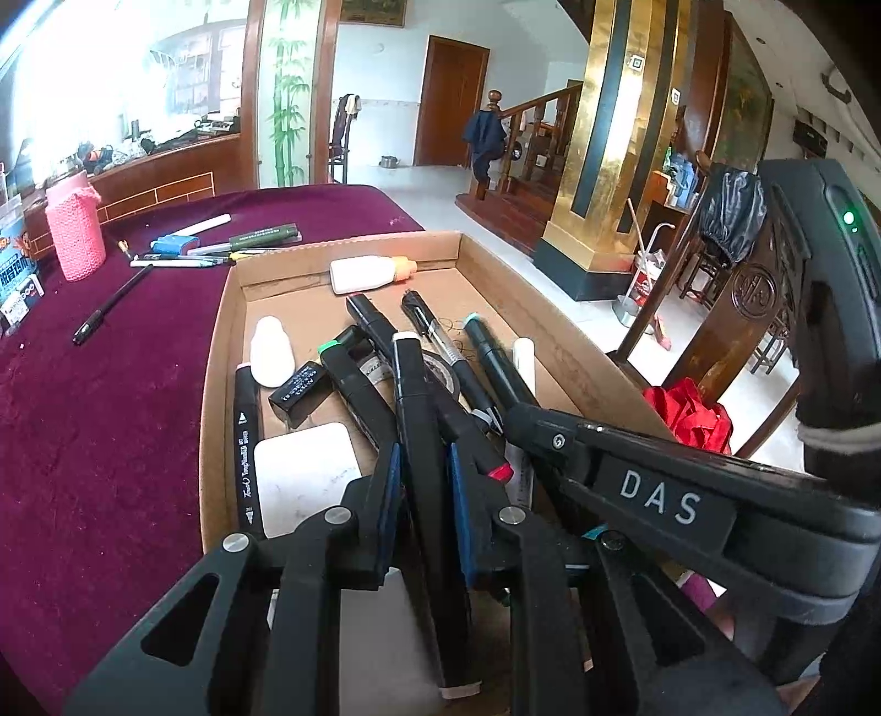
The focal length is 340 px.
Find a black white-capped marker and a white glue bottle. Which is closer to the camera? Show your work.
Black white-capped marker: at (410, 385), depth: about 13.2 cm
White glue bottle: at (365, 273), depth: about 25.6 cm
Comparison: 13.2 < 25.6
Closer: black white-capped marker
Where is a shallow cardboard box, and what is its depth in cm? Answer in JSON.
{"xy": [219, 330], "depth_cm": 18.0}
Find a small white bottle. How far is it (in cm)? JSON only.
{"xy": [270, 352], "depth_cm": 17.7}
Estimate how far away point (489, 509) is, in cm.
8.2
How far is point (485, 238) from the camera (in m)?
2.440
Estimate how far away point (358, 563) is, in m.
0.065
